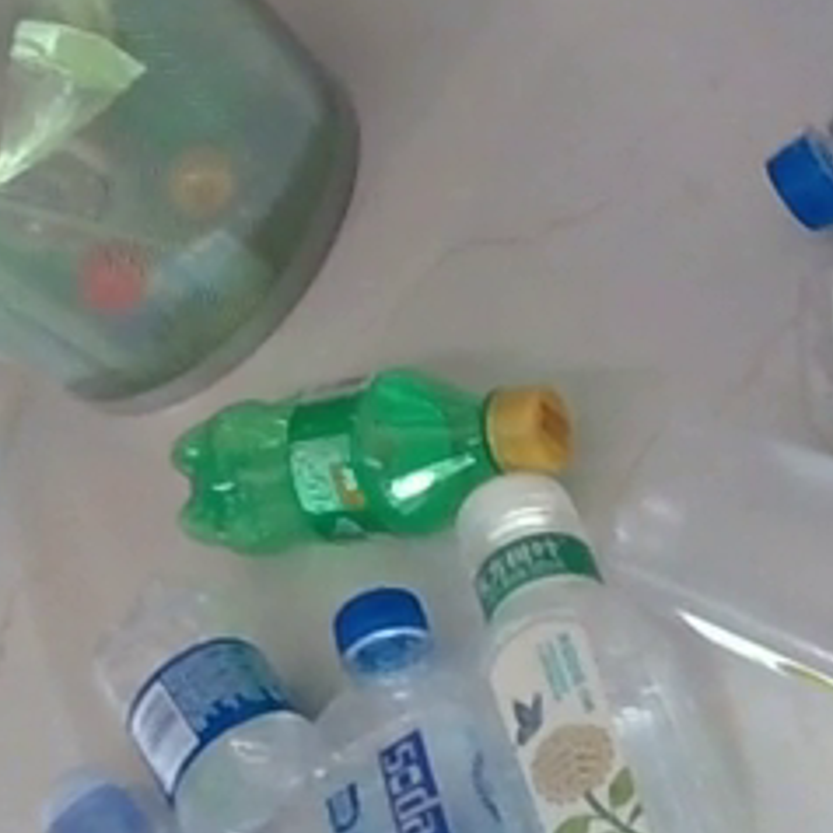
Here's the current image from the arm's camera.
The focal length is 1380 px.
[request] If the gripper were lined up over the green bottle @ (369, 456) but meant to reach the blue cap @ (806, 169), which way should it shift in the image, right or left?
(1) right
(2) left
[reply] 1
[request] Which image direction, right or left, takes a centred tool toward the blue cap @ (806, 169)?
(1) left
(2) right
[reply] 2
